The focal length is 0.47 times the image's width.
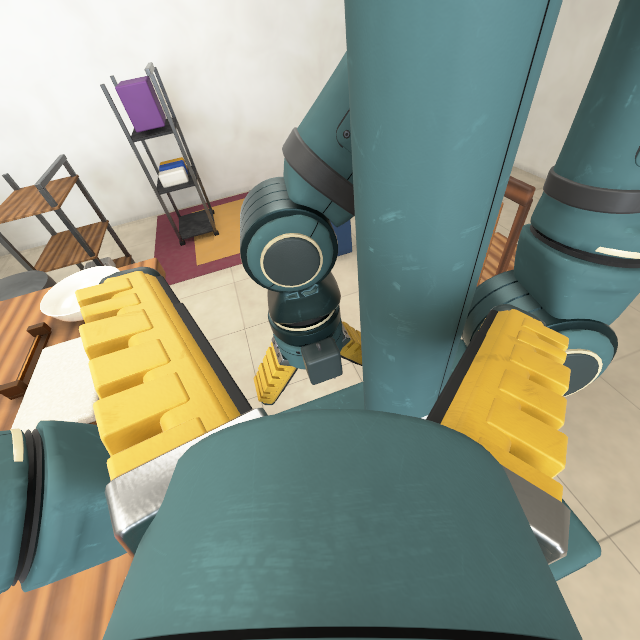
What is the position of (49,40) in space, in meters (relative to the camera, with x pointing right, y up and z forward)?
(-1.948, 2.013, 2.257)

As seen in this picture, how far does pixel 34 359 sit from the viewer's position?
2.150ft

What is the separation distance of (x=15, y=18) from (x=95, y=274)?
9.184ft

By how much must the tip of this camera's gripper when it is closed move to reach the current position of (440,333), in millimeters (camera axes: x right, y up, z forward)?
(49, -6, 16)

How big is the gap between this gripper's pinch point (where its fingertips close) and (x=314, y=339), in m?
0.17

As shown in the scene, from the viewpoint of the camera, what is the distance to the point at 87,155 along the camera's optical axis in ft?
9.03

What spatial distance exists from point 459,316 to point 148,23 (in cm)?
342.7

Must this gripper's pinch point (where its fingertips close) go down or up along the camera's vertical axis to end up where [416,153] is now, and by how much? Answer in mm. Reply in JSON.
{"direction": "up", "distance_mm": 45}

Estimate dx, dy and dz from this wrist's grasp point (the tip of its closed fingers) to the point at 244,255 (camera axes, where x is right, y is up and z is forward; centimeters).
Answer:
(-5.5, 4.5, 9.9)

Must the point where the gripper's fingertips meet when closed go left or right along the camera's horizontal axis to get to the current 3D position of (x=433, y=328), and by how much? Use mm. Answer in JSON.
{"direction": "right", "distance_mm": 45}

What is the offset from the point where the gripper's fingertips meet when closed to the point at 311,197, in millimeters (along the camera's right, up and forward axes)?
(-8, 77, 79)

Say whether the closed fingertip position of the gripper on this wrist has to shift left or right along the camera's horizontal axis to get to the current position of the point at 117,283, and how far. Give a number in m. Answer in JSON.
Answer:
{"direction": "left", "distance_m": 0.062}

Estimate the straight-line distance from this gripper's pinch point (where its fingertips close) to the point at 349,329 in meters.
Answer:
0.23

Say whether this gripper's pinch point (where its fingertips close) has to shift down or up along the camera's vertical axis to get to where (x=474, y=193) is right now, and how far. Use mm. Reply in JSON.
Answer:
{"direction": "up", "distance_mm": 37}

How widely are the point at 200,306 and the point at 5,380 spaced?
152.4 cm

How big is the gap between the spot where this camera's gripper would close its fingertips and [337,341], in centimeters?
19.0

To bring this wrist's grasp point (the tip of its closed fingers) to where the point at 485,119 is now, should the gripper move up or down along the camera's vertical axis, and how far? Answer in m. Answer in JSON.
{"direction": "up", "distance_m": 0.049}

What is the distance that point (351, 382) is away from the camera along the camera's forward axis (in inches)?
61.87

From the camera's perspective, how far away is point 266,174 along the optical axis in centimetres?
334.1

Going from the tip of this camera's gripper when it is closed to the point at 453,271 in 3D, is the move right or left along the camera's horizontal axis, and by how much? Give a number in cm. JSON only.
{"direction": "right", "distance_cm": 4.4}
